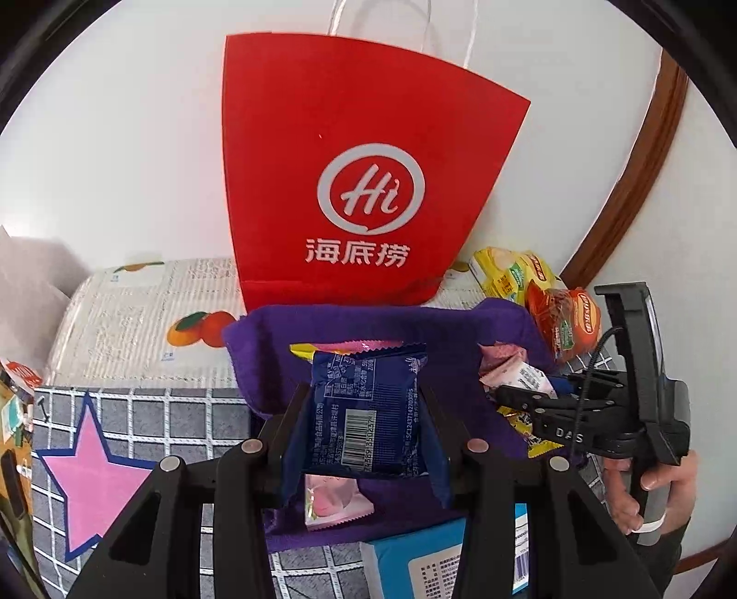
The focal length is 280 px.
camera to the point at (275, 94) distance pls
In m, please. The depth is 0.126 meters.
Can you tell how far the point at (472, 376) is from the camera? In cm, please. 29.2 centimeters, roughly.
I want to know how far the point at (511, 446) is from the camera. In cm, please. About 24.6 centimeters.
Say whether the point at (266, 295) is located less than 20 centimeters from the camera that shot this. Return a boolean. false
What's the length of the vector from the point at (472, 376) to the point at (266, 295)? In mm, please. I'd say 236 millimeters.
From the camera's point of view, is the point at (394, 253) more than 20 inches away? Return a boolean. false
